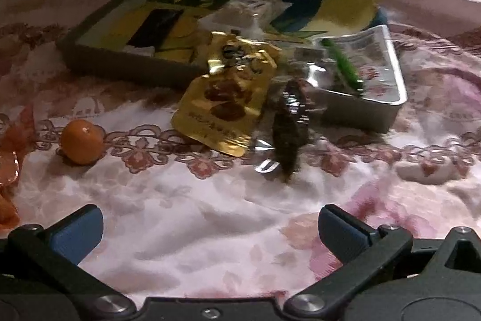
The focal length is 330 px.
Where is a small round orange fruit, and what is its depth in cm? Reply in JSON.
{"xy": [82, 141], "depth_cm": 22.9}
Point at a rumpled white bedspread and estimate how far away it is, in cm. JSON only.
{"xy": [207, 221], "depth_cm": 19.9}
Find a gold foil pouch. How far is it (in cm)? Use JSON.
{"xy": [225, 100], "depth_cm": 26.3}
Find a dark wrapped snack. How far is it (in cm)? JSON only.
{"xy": [290, 127], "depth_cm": 24.1}
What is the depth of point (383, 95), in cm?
26.9
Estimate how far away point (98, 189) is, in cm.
21.7
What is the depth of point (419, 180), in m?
0.23
